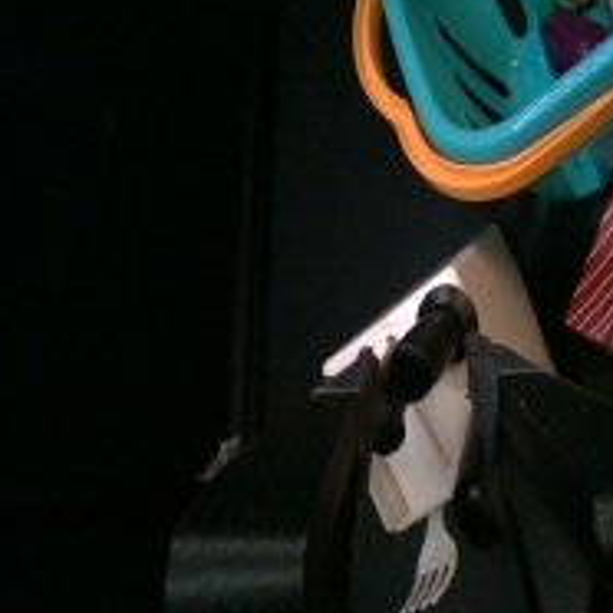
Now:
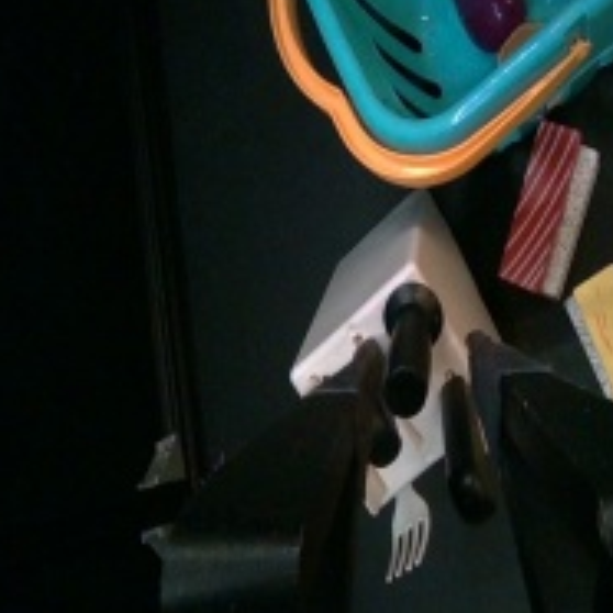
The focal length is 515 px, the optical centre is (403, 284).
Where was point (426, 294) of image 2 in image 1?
[464, 302]
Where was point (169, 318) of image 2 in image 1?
[249, 326]
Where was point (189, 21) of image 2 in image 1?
[303, 65]
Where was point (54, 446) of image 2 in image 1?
[127, 413]
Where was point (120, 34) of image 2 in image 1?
[244, 72]
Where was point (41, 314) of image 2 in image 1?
[136, 293]
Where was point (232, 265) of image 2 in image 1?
[310, 286]
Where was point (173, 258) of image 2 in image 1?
[260, 273]
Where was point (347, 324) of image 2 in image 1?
[381, 324]
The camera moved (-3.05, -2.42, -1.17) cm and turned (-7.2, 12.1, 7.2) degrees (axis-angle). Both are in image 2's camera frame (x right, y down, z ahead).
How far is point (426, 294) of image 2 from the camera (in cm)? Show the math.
Match in image 1: (464, 302)
Lens distortion: small
Without the rotation = (464, 302) rotated by (7.2, -12.1, -7.2) degrees = (353, 236)
Parallax in x = 353 - 426 = -73 px
Pixels from centre = 353 - 403 = -50 px
Depth = (focal length × move right - pixels from centre × move ahead) / parallax = (515 × (-3.05) - (-50) × (-1.17)) / (-73) = (-1570.75 - 58.5) / (-73) = -1629.25 / (-73) = 22.3 cm
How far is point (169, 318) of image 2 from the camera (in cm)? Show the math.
Match in image 1: (249, 326)
Lens distortion: small, but non-square pixels can throw off triangulation
Depth by eye ≈ 41.6 cm
